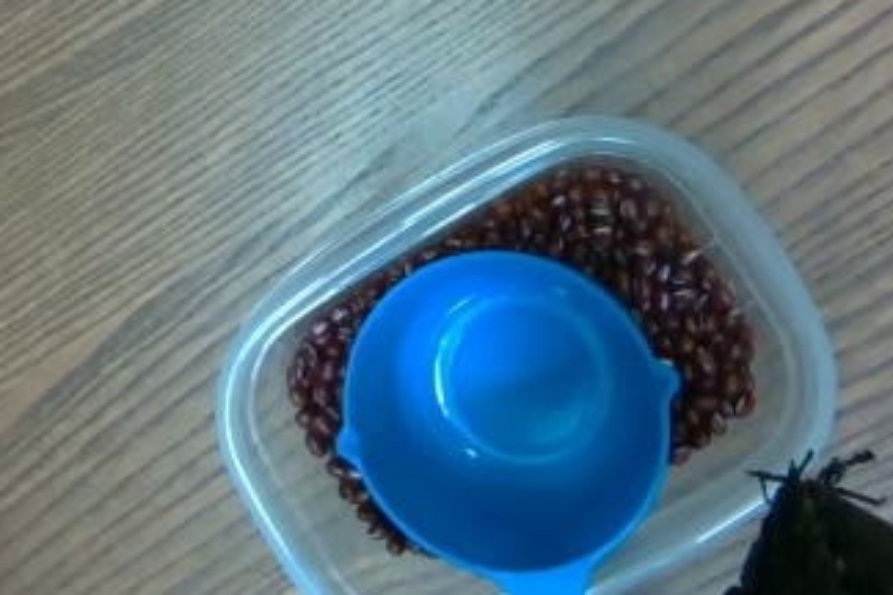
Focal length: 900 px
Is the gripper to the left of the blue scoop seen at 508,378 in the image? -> yep
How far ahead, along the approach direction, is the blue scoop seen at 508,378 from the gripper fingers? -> 15.3 cm
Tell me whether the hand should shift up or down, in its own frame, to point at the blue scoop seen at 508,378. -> down
